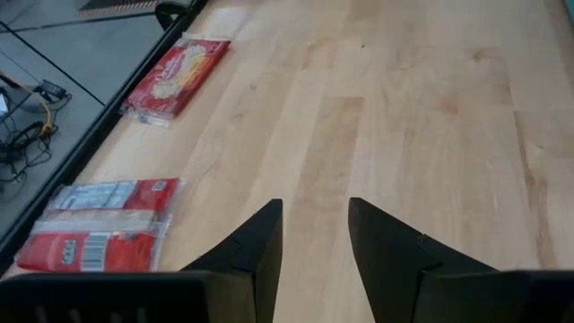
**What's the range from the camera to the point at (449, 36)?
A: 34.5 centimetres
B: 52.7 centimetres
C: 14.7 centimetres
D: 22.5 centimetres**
A: 34.5 centimetres

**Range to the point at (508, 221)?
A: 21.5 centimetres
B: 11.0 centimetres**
A: 21.5 centimetres

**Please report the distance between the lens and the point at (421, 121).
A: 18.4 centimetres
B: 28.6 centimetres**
B: 28.6 centimetres

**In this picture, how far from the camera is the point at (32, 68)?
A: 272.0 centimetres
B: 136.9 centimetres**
A: 272.0 centimetres

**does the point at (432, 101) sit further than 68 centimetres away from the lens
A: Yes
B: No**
B: No

